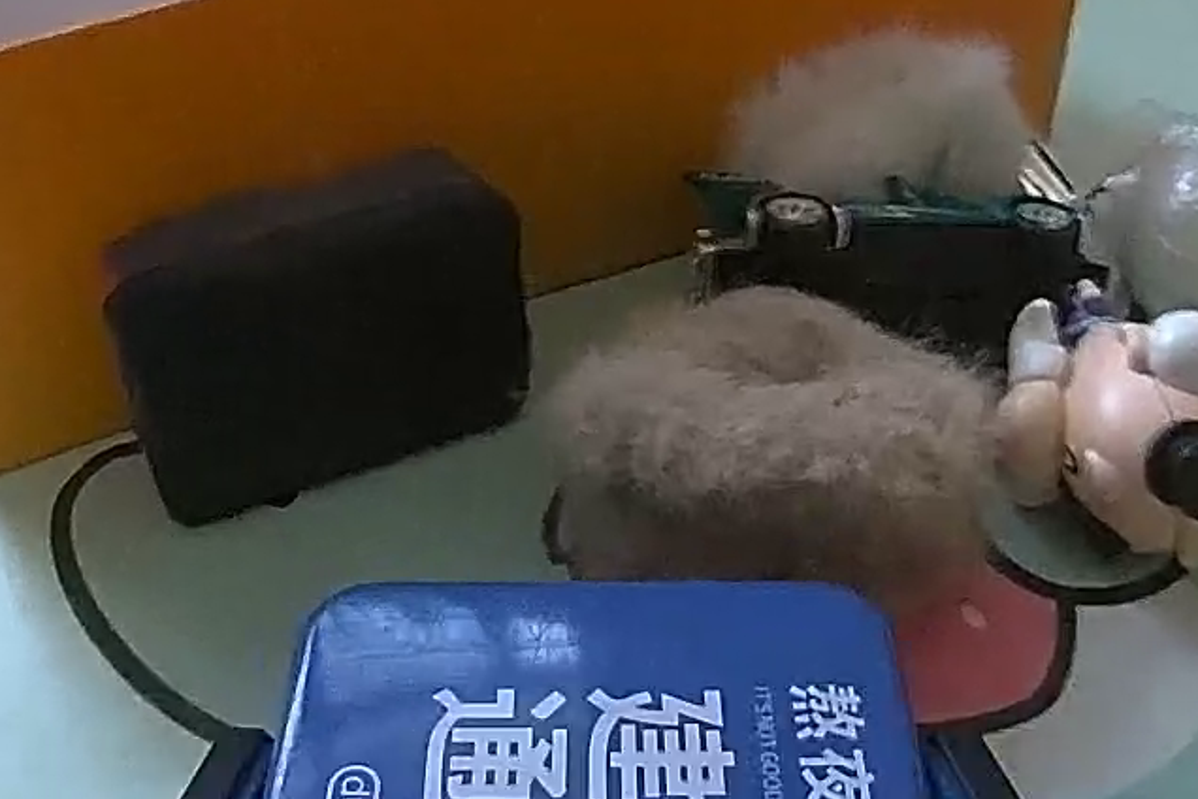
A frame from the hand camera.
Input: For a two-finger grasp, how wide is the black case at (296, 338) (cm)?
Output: 5.7
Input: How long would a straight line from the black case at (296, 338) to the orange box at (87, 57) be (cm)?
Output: 4.7
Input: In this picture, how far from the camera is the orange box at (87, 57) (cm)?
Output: 13.3
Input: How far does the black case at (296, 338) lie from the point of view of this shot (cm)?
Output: 15.2
